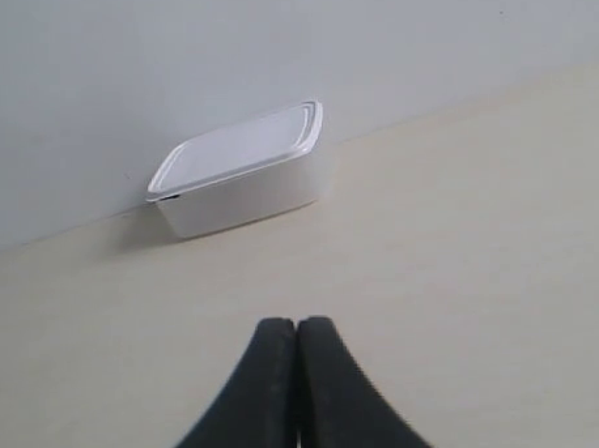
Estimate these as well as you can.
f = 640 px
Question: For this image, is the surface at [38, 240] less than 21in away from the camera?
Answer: no

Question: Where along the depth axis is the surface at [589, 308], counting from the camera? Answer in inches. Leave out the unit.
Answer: 15.1

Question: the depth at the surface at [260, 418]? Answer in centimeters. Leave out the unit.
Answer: 8.4

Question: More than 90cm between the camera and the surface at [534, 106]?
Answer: no

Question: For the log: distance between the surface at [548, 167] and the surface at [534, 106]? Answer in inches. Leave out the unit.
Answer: 4.7

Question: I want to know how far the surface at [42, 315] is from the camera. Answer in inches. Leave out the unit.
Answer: 25.4

